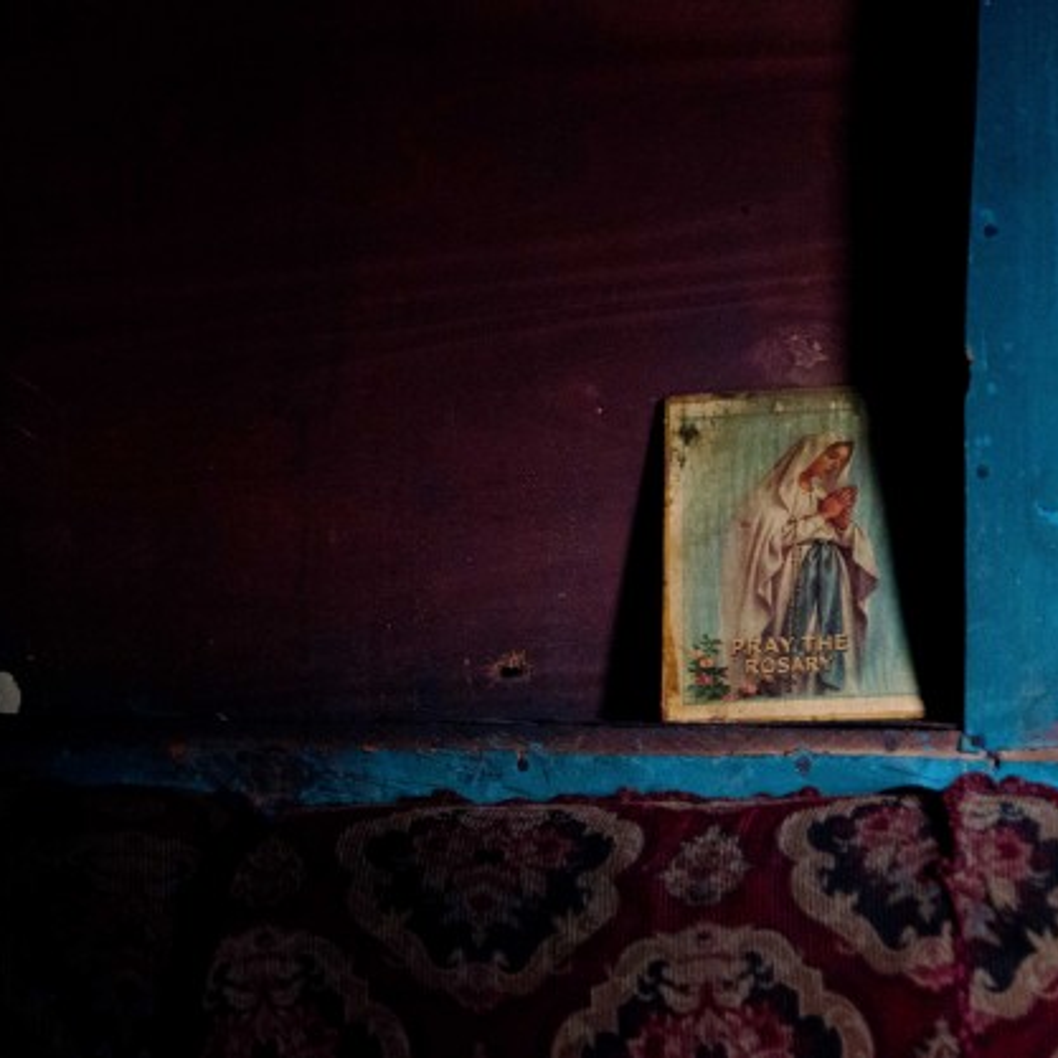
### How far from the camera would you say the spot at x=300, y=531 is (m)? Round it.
1.6 m

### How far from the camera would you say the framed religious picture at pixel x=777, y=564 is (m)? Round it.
1.5 m

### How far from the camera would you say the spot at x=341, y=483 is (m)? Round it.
1.6 m

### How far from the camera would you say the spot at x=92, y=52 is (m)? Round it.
1.6 m

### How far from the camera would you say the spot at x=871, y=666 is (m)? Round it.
1.5 m

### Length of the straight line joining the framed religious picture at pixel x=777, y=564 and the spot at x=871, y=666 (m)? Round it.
0.1 m

